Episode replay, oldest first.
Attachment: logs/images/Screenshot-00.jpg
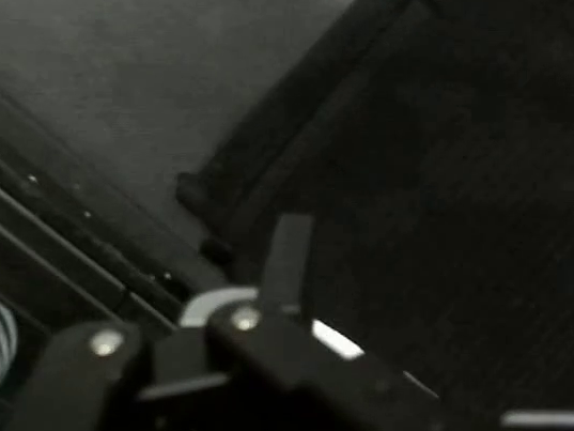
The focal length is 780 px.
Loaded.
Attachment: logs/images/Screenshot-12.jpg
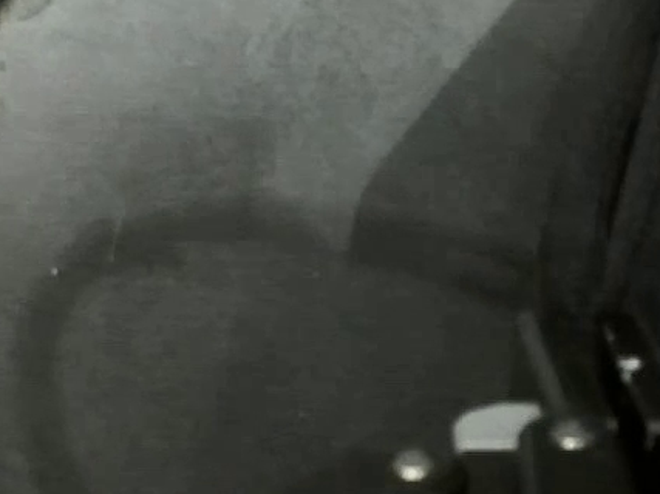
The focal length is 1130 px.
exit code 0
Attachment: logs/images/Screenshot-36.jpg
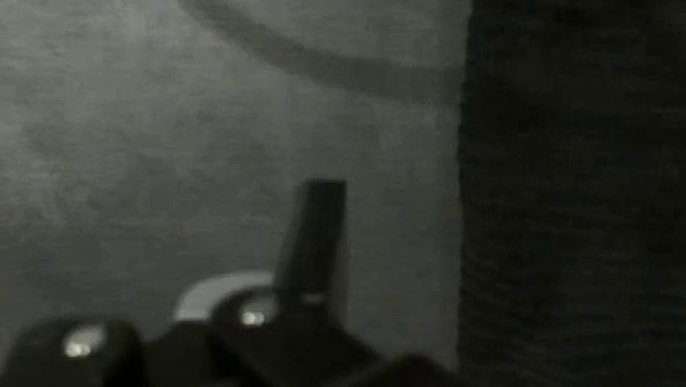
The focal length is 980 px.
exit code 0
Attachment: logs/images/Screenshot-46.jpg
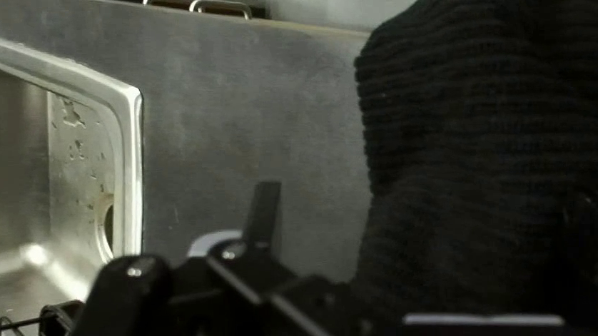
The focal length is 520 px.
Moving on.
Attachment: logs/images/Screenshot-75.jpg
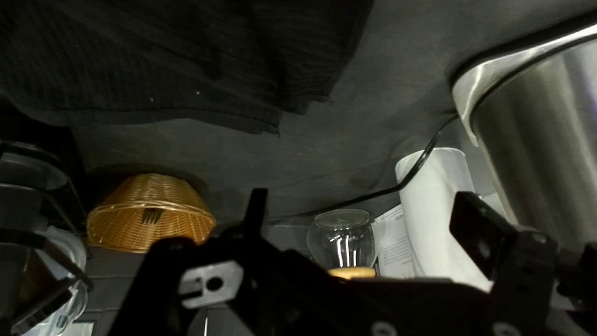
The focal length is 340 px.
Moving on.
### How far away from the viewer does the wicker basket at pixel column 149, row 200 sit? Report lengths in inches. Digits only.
14.7

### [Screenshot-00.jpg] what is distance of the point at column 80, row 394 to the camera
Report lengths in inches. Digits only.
4.0

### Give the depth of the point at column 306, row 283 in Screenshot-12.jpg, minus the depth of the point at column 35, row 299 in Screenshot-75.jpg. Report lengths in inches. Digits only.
-1.7

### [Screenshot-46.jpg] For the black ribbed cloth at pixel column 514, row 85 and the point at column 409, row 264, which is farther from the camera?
point at column 409, row 264

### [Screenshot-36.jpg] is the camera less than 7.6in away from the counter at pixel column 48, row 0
no

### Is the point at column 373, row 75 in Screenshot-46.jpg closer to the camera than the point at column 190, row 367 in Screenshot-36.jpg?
no

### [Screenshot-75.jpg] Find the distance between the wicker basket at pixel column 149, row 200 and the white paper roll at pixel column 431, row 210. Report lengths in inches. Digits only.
12.1

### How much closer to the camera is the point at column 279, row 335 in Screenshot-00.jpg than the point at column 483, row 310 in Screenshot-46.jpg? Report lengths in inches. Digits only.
2.3

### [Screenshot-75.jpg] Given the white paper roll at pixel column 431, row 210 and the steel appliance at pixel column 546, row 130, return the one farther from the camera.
white paper roll

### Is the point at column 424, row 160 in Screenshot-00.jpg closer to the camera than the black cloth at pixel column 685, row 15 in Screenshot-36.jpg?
no

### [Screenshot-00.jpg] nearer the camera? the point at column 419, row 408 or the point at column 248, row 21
point at column 419, row 408

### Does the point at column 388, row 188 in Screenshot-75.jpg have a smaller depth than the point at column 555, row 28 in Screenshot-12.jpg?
no

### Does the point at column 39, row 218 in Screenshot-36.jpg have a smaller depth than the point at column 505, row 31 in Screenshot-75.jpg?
no

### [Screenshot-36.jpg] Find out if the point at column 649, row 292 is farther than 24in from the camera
no

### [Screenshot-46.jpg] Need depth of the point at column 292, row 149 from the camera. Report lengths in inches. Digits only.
11.9

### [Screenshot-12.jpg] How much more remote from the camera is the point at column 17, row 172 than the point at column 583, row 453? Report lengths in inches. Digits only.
4.9

